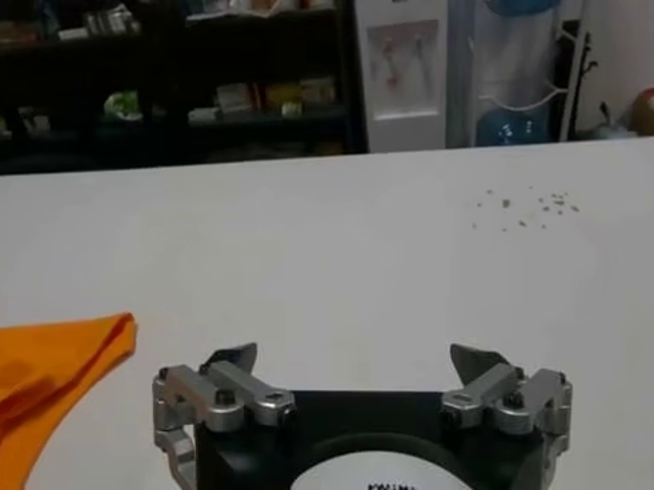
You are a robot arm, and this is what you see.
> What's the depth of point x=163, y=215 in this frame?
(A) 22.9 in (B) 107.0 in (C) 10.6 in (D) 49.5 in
(A)
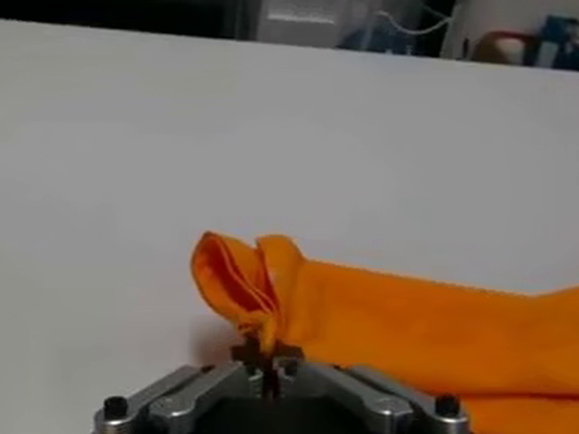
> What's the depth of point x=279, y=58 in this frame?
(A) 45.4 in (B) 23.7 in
(B)
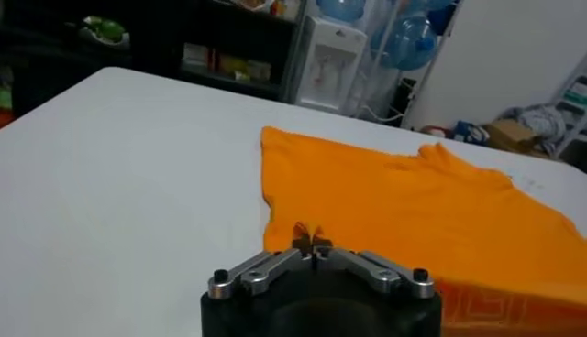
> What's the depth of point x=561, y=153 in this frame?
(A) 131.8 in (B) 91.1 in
(B)
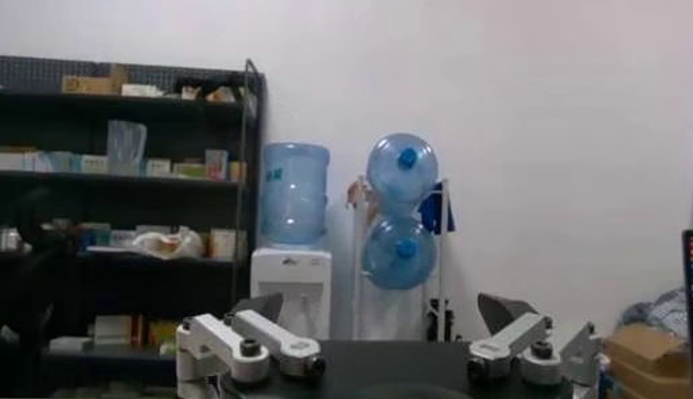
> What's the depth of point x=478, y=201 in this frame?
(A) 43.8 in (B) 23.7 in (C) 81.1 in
(C)
